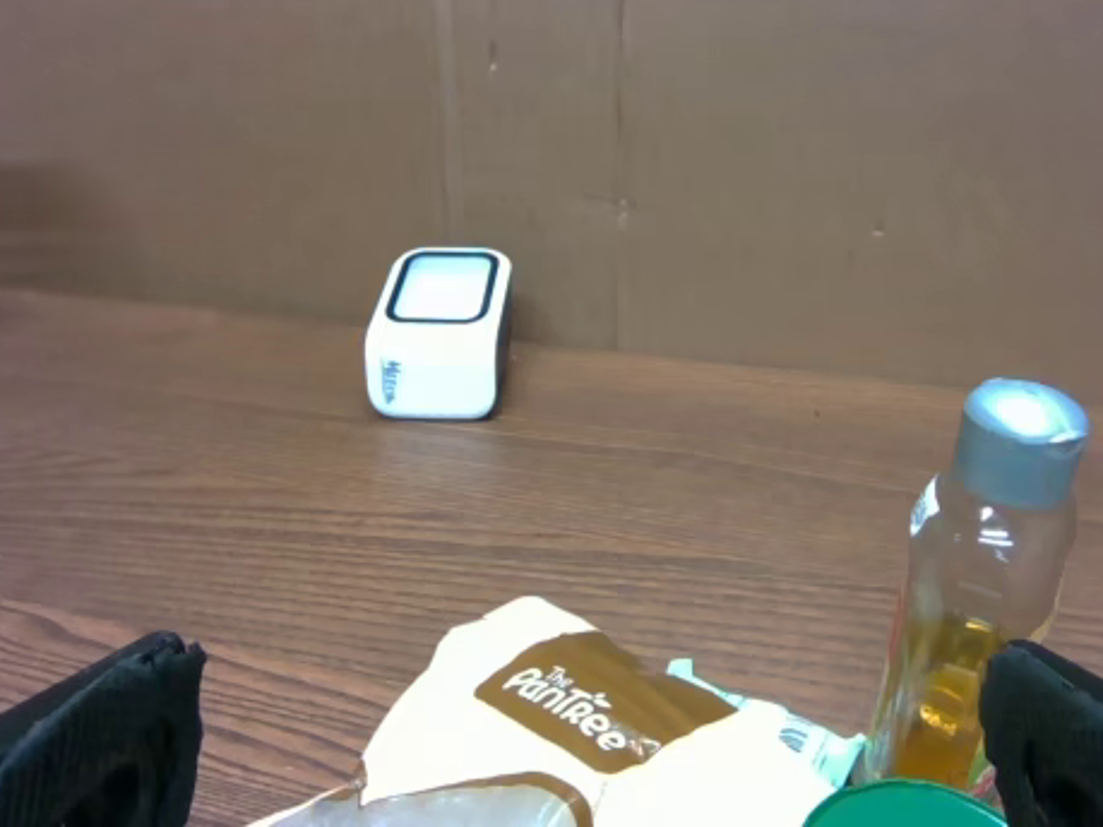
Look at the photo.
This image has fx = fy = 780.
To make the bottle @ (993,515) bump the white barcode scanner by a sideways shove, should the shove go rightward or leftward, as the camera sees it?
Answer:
leftward
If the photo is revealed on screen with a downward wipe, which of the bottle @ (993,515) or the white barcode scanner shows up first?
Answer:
the white barcode scanner
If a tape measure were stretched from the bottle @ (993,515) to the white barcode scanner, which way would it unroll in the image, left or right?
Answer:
left
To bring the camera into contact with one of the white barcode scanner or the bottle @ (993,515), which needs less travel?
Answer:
the bottle
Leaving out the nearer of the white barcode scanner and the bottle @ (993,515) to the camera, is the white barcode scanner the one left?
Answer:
yes
